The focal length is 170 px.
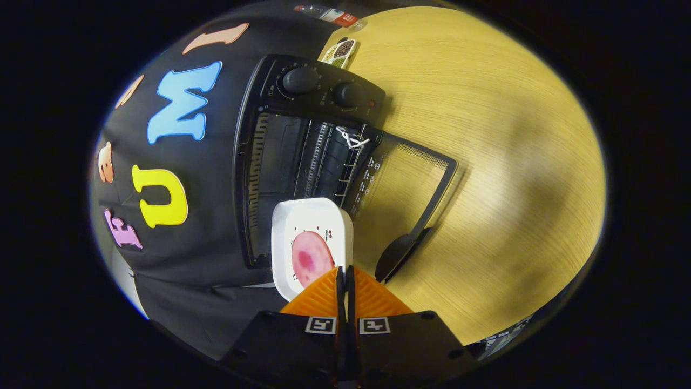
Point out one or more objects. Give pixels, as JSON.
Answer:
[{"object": "pink food slice", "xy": [310, 258]}, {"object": "white plate", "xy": [310, 227]}, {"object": "packet", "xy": [330, 14]}, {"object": "toaster oven", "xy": [281, 156]}]

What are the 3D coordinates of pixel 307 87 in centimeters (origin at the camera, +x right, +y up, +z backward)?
(-4.3, 12.7, -13.7)

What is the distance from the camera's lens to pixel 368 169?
0.821 ft

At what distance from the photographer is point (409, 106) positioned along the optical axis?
19.4cm

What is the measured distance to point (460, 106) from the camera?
0.143 meters

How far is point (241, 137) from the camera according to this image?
14.0 centimetres

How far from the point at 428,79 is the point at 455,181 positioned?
16.4 centimetres

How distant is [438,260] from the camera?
172mm

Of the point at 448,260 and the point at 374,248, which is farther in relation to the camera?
the point at 374,248

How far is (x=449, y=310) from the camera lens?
0.481ft

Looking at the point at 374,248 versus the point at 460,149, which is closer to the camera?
the point at 460,149

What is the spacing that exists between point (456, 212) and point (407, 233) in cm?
6.9

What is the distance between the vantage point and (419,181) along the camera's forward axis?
0.193 m

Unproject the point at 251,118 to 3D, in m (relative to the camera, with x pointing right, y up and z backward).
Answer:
(-0.098, 0.089, -0.134)

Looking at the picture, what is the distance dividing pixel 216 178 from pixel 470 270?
2.497ft

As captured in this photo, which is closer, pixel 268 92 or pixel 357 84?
pixel 268 92

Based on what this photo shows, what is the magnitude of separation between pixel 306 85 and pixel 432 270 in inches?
10.83

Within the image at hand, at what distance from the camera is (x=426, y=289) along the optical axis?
17.8 cm
